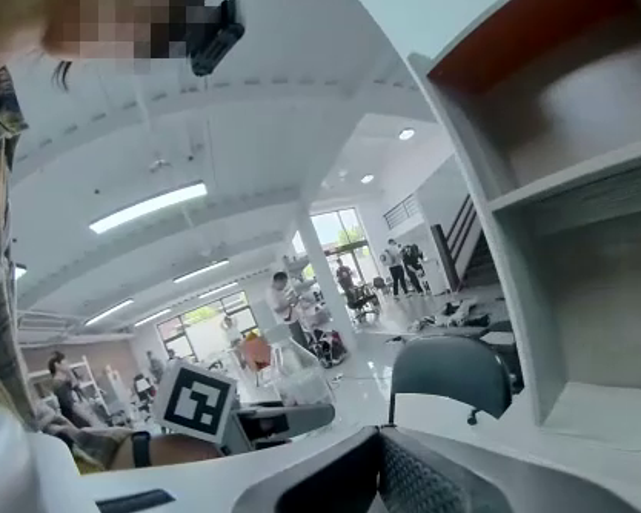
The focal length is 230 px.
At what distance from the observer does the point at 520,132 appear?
0.839 feet

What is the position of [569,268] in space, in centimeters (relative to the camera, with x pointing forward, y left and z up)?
(21.4, -34.9, 0.6)

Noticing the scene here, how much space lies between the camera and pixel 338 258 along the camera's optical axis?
445.9 centimetres

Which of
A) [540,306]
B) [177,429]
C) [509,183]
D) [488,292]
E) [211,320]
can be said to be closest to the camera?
[177,429]

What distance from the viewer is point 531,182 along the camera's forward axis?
0.26 meters

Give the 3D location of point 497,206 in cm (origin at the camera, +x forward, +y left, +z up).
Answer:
(23.4, -20.9, 7.3)

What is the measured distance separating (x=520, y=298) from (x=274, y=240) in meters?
4.80

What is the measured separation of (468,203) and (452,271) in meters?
1.72

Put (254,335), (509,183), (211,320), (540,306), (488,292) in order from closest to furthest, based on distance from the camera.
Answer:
(540,306), (509,183), (488,292), (254,335), (211,320)

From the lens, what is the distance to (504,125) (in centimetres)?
27.4

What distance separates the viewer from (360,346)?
3.54m

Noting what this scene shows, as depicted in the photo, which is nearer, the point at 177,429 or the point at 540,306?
the point at 177,429

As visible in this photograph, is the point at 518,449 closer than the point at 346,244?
Yes

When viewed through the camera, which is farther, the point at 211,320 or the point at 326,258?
the point at 211,320

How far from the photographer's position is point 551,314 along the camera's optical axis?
0.23 meters

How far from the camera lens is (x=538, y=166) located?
242 mm

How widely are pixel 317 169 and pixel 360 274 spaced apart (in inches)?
81.07

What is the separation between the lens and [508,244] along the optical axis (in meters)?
0.23

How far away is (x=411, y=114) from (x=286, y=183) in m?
2.00

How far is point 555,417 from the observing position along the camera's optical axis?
18.0 cm

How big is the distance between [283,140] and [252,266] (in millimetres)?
2803

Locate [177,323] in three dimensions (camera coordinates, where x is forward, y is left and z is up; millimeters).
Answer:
(4661, 3104, -1261)

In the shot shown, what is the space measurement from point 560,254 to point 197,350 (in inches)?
220.93
